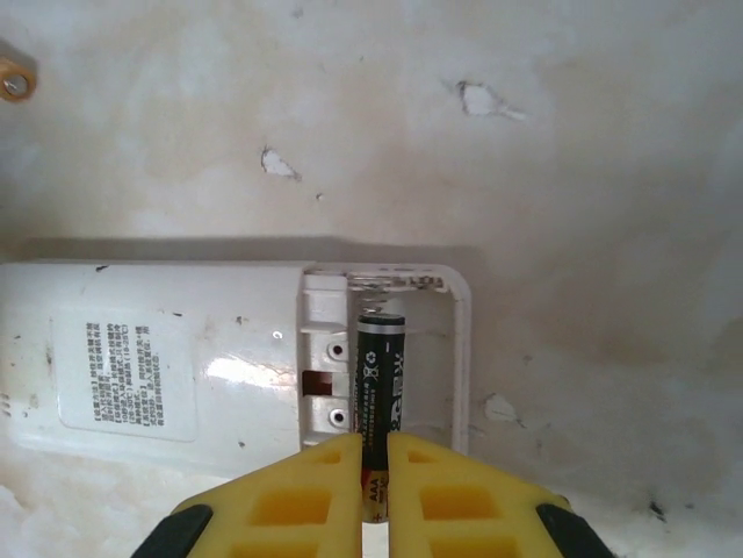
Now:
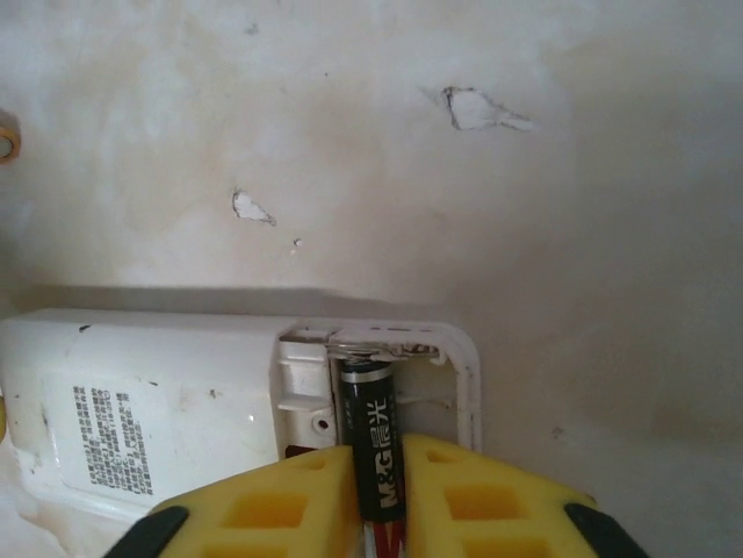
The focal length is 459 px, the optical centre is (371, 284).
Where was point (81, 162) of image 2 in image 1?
[104, 110]
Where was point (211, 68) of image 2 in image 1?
[255, 40]
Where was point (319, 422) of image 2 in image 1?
[334, 348]
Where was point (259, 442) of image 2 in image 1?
[281, 364]
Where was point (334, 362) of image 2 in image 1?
[352, 294]
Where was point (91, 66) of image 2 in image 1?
[129, 23]
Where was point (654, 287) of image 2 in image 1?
[606, 246]
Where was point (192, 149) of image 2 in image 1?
[226, 108]
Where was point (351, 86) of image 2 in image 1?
[382, 71]
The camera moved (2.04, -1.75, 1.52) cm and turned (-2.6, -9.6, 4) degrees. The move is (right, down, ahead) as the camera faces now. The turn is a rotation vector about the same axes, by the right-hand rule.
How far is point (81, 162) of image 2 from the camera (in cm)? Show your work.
Same point in image 1: (104, 110)
Lens distortion: small
Corrected for the turn = (104, 110) rotated by (2.6, 9.6, -4) degrees = (184, 116)
Disparity in x = 184 - 81 = 103 px
Pixels from centre = 184 - 371 = -187 px
Depth = (focal length * move right - pixels from centre * move ahead) / disparity = (459 * 2.04 - (-187) * 1.52) / 103 = (936.36 - (-284.24)) / 103 = 1220.6 / 103 = 11.9 cm
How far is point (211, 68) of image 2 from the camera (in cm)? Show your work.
Same point in image 1: (255, 40)
Lens distortion: small
Corrected for the turn = (255, 40) rotated by (2.6, 9.6, -4) degrees = (315, 27)
Disparity in x = 315 - 211 = 104 px
Pixels from centre = 315 - 371 = -56 px
Depth = (focal length * move right - pixels from centre * move ahead) / disparity = (459 * 2.04 - (-56) * 1.52) / 104 = (936.36 - (-85.12)) / 104 = 1021.48 / 104 = 9.8 cm
